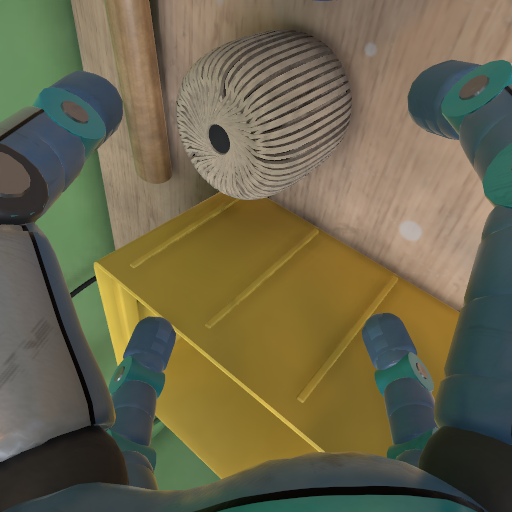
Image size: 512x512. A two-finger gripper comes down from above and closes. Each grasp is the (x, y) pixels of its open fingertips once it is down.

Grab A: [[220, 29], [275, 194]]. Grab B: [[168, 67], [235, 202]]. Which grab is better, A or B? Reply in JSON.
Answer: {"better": "A", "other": "slips"}

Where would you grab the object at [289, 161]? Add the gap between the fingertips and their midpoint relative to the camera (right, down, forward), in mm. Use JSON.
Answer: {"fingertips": [[224, 25], [300, 196]], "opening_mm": 90, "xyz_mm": [4, -71, 208]}

